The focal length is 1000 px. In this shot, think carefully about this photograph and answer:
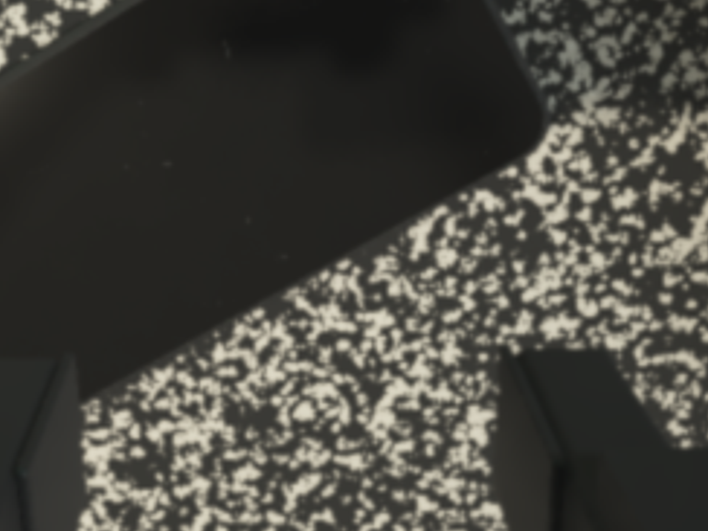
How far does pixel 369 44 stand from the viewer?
0.634 ft

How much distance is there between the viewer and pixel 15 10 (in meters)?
0.190

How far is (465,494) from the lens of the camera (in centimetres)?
25.3

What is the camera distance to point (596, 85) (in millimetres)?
211

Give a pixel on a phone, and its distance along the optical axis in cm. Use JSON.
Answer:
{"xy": [192, 143], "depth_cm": 19.8}

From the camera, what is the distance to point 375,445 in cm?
24.4

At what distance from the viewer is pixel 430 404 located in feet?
0.790
